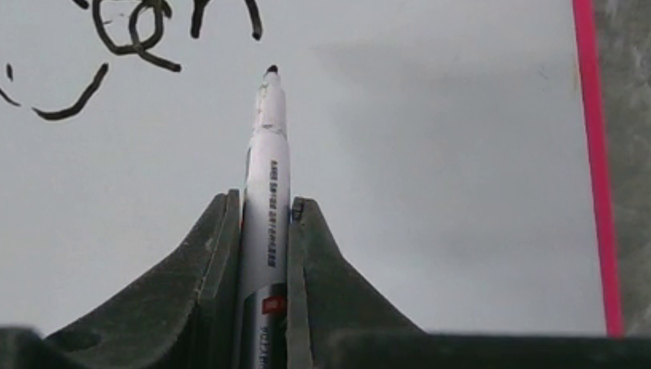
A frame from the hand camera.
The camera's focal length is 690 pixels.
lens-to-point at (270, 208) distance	13 cm
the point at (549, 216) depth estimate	26 cm
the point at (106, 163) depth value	24 cm
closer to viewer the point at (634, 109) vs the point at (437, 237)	the point at (437, 237)
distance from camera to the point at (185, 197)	25 cm
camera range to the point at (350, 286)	9 cm
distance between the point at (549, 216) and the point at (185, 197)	13 cm
